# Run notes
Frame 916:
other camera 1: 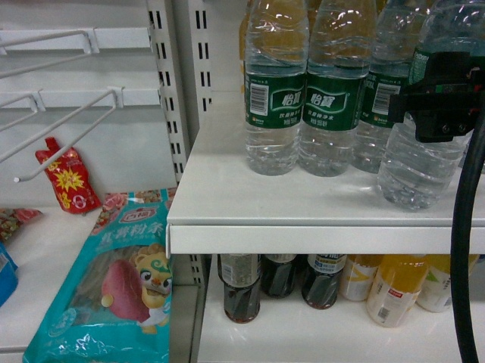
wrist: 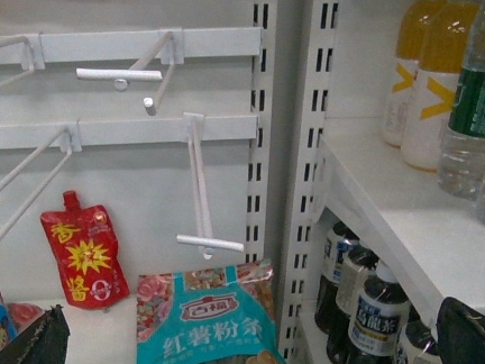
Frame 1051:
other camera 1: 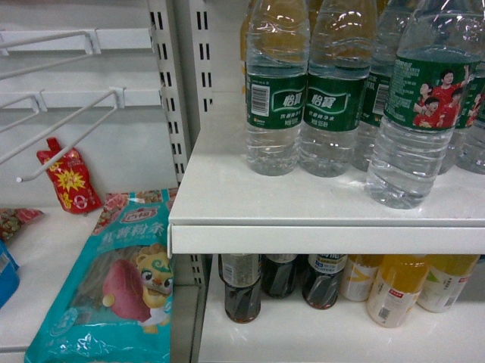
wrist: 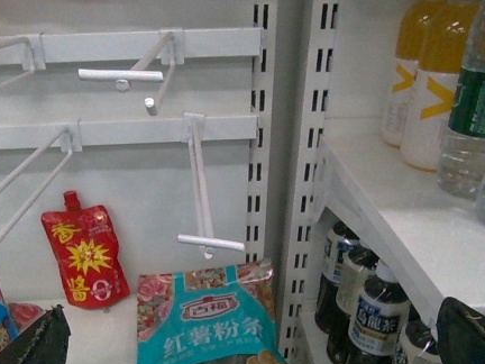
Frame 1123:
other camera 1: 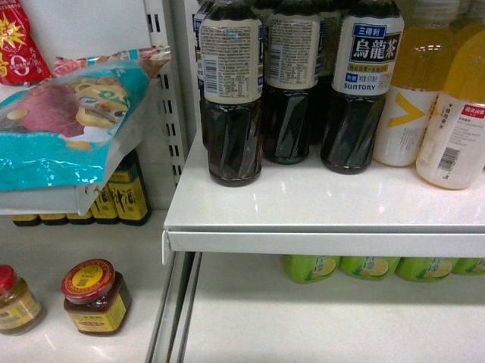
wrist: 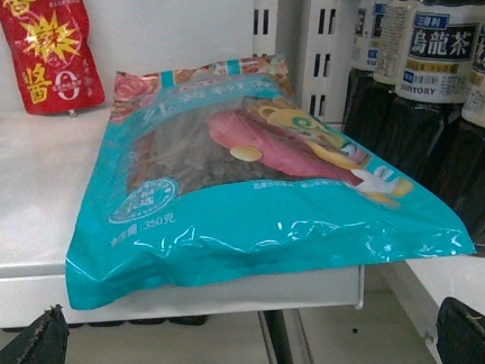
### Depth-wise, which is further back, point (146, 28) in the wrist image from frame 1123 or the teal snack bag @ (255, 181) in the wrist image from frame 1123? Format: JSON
{"estimate": "point (146, 28) in the wrist image from frame 1123"}

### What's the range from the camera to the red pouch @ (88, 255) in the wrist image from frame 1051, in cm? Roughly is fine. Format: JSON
{"estimate_cm": 61}

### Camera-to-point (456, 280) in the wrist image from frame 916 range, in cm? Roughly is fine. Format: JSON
{"estimate_cm": 32}

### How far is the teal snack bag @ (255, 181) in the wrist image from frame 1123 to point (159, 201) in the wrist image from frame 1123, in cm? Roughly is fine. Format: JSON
{"estimate_cm": 5}

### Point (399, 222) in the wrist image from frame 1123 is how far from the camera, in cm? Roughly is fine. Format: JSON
{"estimate_cm": 24}

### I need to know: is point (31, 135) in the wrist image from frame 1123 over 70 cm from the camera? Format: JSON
{"estimate": false}

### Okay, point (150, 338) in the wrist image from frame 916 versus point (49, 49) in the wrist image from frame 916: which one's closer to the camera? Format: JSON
{"estimate": "point (49, 49) in the wrist image from frame 916"}

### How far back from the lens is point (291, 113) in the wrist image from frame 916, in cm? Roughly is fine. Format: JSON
{"estimate_cm": 63}

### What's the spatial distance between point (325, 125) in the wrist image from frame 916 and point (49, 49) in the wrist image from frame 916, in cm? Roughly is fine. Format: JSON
{"estimate_cm": 34}

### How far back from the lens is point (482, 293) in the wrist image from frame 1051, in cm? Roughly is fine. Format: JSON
{"estimate_cm": 31}

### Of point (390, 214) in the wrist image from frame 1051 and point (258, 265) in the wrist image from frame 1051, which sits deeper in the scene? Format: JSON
{"estimate": "point (258, 265) in the wrist image from frame 1051"}

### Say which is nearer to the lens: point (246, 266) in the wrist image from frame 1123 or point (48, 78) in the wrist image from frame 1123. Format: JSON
{"estimate": "point (246, 266) in the wrist image from frame 1123"}

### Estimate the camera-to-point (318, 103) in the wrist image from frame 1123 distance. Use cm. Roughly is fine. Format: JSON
{"estimate_cm": 60}

